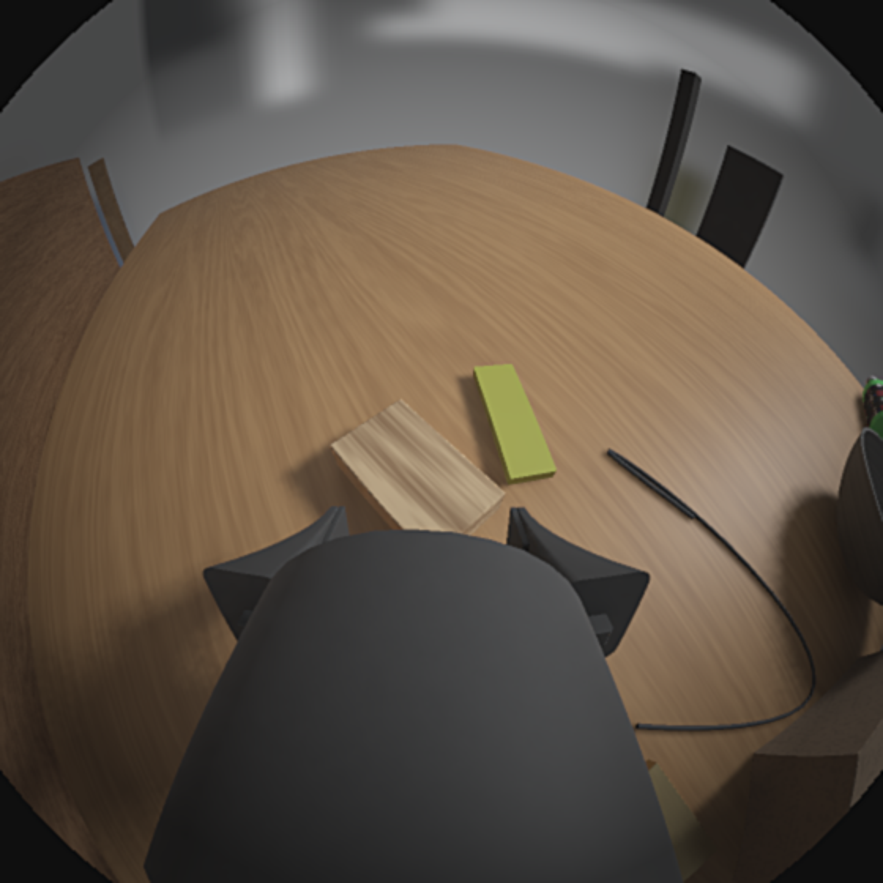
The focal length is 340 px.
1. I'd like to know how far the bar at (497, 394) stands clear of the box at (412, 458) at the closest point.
~14 mm.
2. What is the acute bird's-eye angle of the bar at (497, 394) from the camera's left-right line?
~80°.
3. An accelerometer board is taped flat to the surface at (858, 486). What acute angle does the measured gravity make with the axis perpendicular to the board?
~72°.
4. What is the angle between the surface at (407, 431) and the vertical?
~90°.
